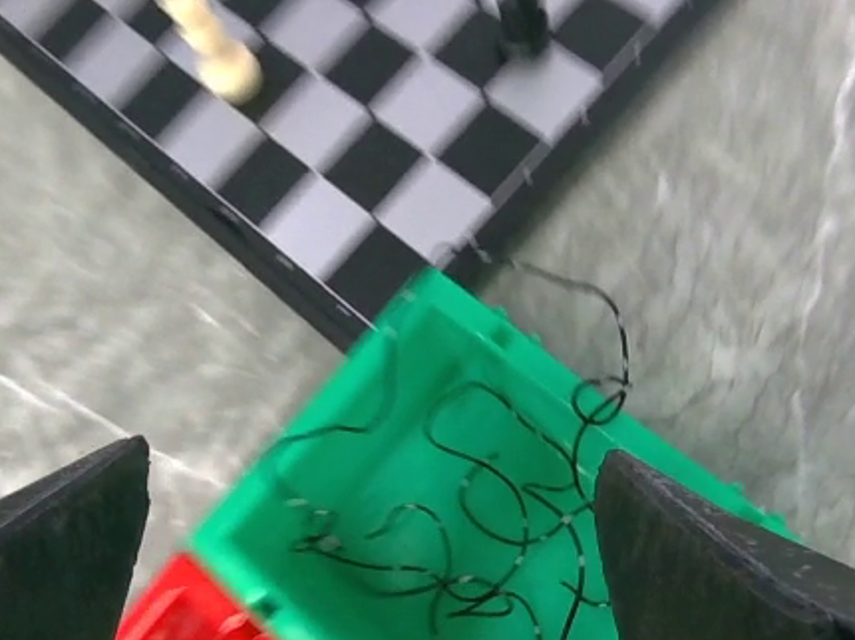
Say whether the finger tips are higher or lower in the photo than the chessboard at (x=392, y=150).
lower
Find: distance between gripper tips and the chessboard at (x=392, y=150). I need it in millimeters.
217 mm
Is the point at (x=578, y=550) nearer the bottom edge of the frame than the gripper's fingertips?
yes
